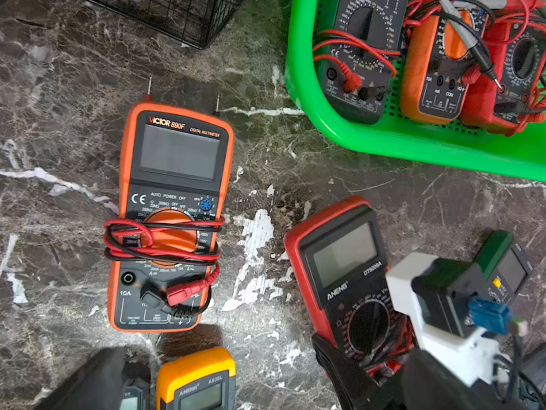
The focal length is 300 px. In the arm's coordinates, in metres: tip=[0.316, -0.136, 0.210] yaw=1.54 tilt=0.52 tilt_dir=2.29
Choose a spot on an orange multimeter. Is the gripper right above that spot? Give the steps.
Orange multimeter: pixel (162, 250)
Spot straight below the gripper: (189, 244)
Gap right in the image ≈ -0.021 m
Gap up in the image ≈ -0.001 m
Image right, in the arm's axes = (cos(yaw), sin(yaw)) = (cos(1.54), sin(1.54)) = (0.031, 1.000)
Image up, in the arm's axes = (-sin(yaw), cos(yaw)) = (-1.000, 0.031)
Move = gap right · image right + gap up · image up = -0.021 · (0.031, 1.000) + (-0.001) · (-1.000, 0.031) = (0.000, -0.021) m
Goal = tip + move = (0.316, -0.136) + (0.000, -0.021) = (0.316, -0.157) m
Length of the move = √(0.000² + (-0.021)²) = 0.021 m
Lined up (within 0.02 m)? 0.021 ≥ 0.02, so no
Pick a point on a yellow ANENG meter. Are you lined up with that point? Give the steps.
Yellow ANENG meter: pixel (194, 392)
Spot straight below the gripper: (189, 244)
Gap right in the image ≈ 0.002 m
Gap up in the image ≈ -0.128 m
Image right, in the arm's axes = (cos(yaw), sin(yaw)) = (cos(1.54), sin(1.54)) = (0.031, 1.000)
Image up, in the arm's axes = (-sin(yaw), cos(yaw)) = (-1.000, 0.031)
Move = gap right · image right + gap up · image up = 0.002 · (0.031, 1.000) + (-0.128) · (-1.000, 0.031) = (0.128, -0.002) m
Goal = tip + move = (0.316, -0.136) + (0.128, -0.002) = (0.444, -0.138) m
Length of the move = √(0.128² + (-0.002)²) = 0.128 m
Lined up (within 0.02 m)? 0.128 ≥ 0.02, so no
